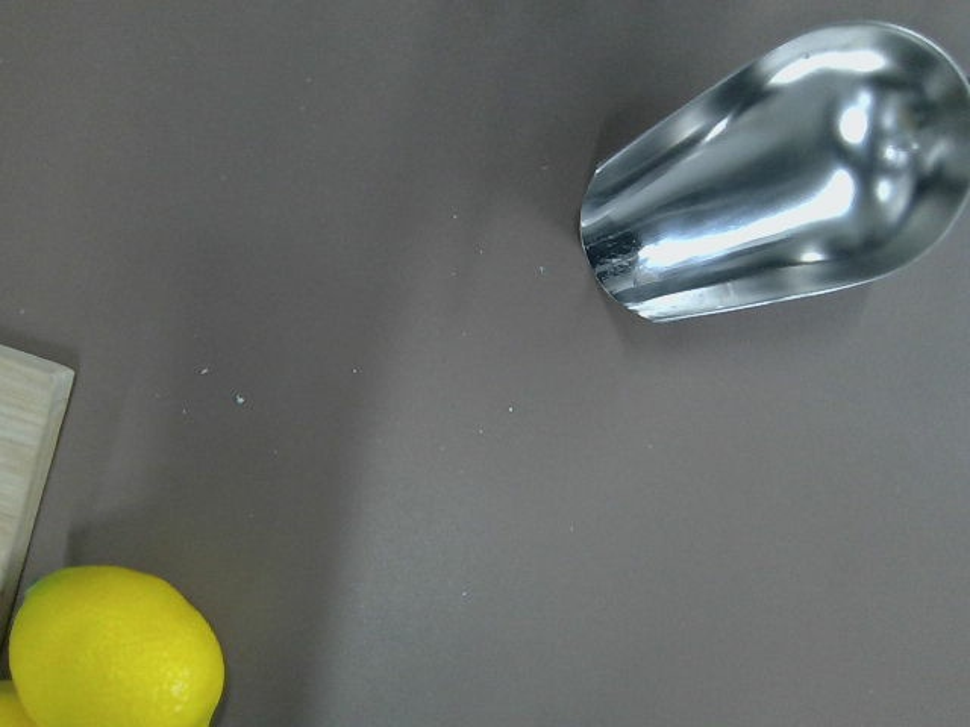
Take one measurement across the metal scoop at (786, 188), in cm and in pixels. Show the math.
Physical size ≈ 9.6 cm
Edges: (727, 78), (840, 287)
Size in the image = √((840 − 727)² + (287 − 78)²) = 238 px
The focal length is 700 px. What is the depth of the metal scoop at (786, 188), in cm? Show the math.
Distance = focal length × physical size / size in the image = 700 × 9.6 / 238 = 28.2 cm
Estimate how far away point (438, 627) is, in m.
0.32
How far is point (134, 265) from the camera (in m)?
0.30
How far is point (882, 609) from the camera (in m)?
0.32
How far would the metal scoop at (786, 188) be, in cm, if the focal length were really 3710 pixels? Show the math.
Distance = focal length × physical size / size in the image = 3710 × 9.6 / 238 = 149.6 cm
